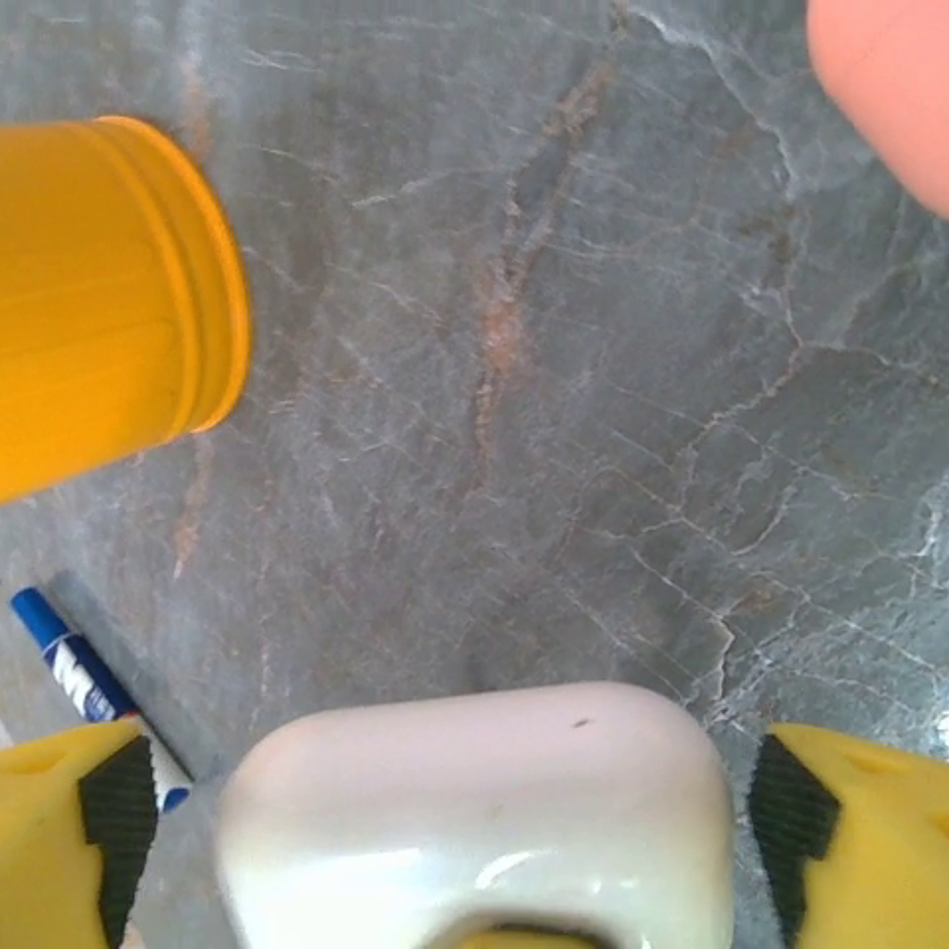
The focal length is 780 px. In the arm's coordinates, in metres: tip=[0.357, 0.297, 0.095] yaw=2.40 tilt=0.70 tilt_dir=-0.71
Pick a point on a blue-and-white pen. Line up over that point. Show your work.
Blue-and-white pen: at (80, 671)
Going straight down, the gripper lands at: (453, 758)
Gap right in the picture ≈ -0.268 m
Gap up in the picture ≈ -0.174 m, after correcting for the viewing angle (in raw pixels, the point is above the landing spot)
Picture right, in the arm's axes = (cos(yaw), sin(yaw)) = (cos(2.40), sin(2.40)) = (-0.737, 0.675)
Picture up, in the arm's axes = (-sin(yaw), cos(yaw)) = (-0.675, -0.737)
Move = gap right * picture right + gap up * picture up = -0.268 * (-0.737, 0.675) + (-0.174) * (-0.675, -0.737) = (0.315, -0.053) m
Goal = tip + move = (0.357, 0.297) + (0.315, -0.053) = (0.672, 0.244) m
Length of the move = sqrt(0.315^2 + (-0.053)^2) = 0.319 m
Lined up before moving (within 0.02 m)? 0.319 >= 0.02, so no
